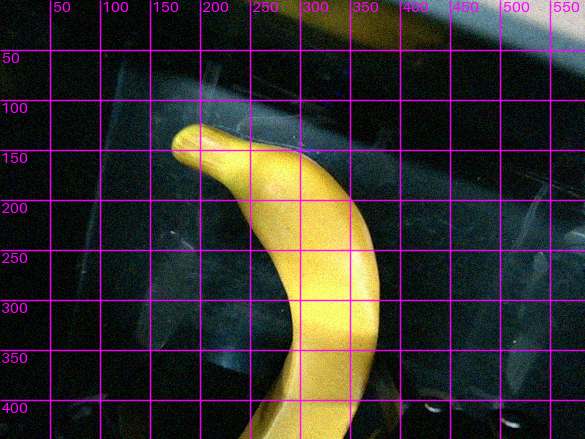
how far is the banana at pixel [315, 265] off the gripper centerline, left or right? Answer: Right by 18 millimetres.
